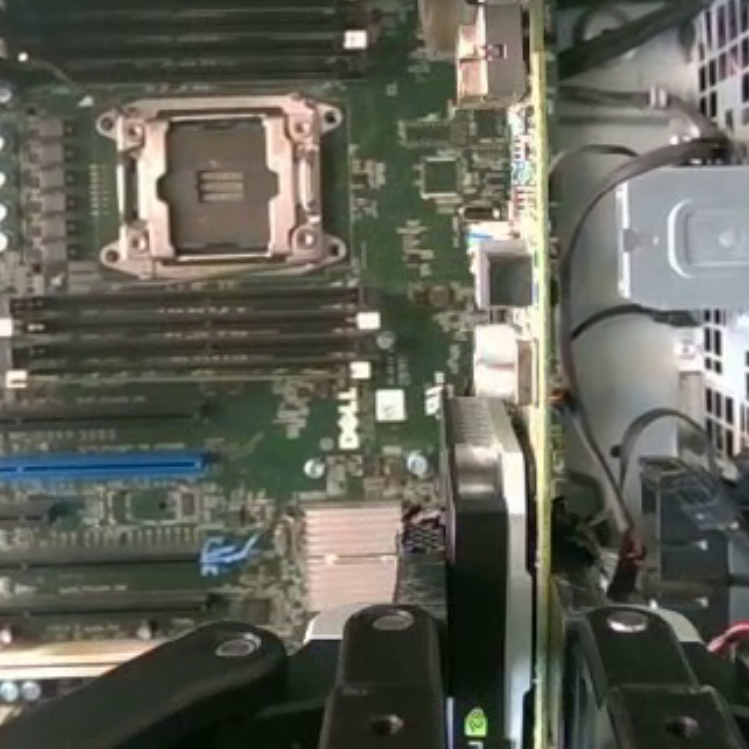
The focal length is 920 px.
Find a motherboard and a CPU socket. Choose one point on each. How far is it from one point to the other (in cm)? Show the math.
Motherboard: pixel (183, 229), depth ≈ 38.5 cm
CPU socket: pixel (218, 171), depth ≈ 38.5 cm
Difference across the image ≈ 2.9 cm
Depth difference = 38.5 − 38.5 = 0.0 cm
Distance = √(difference across the image² + depth difference²) = √(2.9² + 0.0²) = 2.9 cm
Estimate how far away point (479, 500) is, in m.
0.131
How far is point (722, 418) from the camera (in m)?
0.382
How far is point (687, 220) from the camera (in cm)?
31.4
